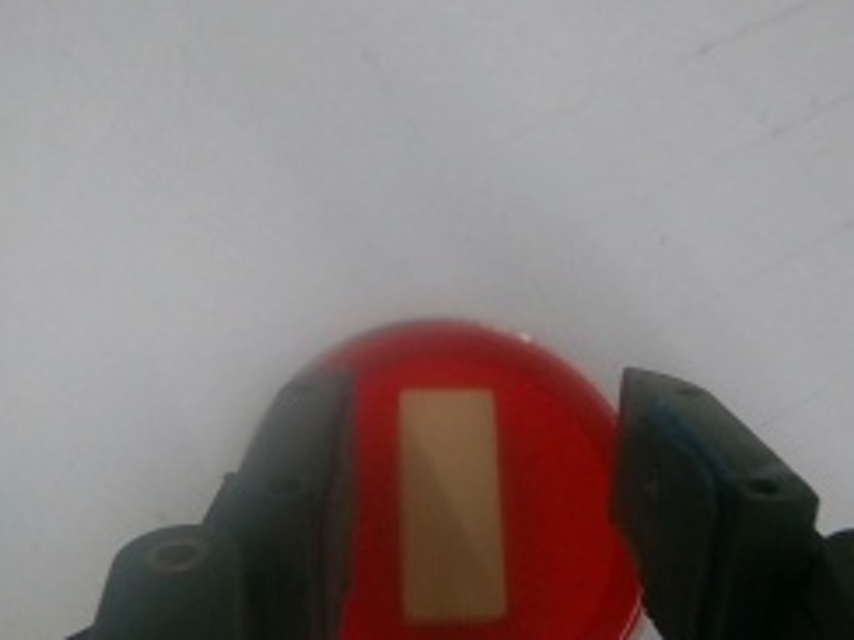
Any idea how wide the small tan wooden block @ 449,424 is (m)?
0.018 m.
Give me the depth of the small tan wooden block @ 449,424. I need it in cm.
14.5 cm.
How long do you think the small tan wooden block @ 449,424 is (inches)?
1.7 in.
